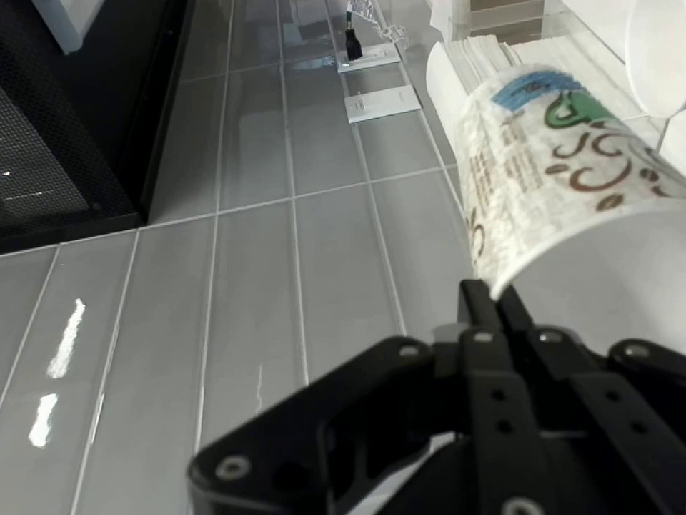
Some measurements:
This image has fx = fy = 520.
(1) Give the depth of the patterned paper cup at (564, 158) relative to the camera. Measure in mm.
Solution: 153 mm
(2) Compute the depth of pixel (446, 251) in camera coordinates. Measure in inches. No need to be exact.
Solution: 23 in
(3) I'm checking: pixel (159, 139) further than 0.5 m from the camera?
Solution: Yes
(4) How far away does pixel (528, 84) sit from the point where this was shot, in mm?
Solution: 198 mm
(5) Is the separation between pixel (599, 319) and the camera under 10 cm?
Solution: No
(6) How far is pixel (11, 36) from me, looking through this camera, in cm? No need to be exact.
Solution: 52 cm
